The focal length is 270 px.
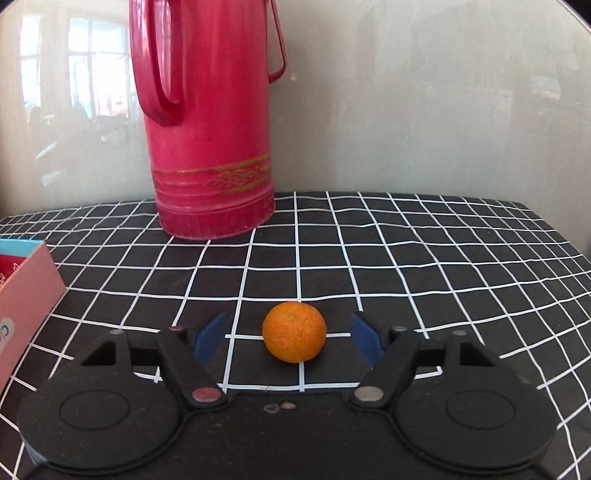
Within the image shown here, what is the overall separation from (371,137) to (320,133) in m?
0.076

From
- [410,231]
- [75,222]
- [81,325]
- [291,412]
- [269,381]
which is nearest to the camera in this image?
[291,412]

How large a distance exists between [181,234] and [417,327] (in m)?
0.248

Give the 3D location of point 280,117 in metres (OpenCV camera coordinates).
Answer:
(-0.011, -0.187, 0.353)

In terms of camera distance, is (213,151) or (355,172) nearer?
(213,151)

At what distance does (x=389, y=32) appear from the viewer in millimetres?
280

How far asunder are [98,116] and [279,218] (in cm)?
35.2

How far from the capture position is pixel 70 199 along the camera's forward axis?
0.400m

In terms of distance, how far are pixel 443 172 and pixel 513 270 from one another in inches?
8.80

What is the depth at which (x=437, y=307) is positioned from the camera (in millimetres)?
198

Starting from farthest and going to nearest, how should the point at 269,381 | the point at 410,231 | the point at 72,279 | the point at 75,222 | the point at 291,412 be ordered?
the point at 75,222
the point at 410,231
the point at 72,279
the point at 269,381
the point at 291,412

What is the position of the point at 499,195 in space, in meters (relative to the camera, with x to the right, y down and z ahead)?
(0.411, -0.106, 0.412)

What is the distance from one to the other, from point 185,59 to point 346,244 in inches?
9.32

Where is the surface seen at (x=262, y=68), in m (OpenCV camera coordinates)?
(-0.027, -0.185, 0.234)

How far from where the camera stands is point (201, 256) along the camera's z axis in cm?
26.0

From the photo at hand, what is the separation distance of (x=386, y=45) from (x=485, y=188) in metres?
0.310

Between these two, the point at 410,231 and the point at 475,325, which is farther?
the point at 410,231

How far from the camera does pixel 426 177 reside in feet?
1.310

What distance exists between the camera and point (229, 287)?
0.733 feet

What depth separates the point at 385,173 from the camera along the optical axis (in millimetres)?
398

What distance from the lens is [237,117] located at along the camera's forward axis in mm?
238

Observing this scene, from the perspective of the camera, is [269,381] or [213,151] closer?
[269,381]

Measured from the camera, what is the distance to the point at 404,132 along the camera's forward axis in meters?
0.362
